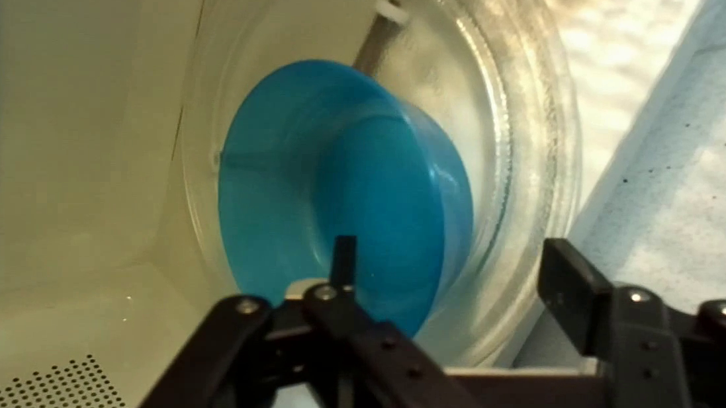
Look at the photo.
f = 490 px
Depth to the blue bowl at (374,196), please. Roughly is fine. 23 cm
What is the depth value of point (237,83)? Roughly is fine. 30 cm
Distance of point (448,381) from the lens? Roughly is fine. 8 cm
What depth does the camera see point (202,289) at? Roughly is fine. 34 cm
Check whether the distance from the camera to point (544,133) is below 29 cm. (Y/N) Y
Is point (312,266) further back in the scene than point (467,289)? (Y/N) Y
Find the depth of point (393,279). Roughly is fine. 23 cm
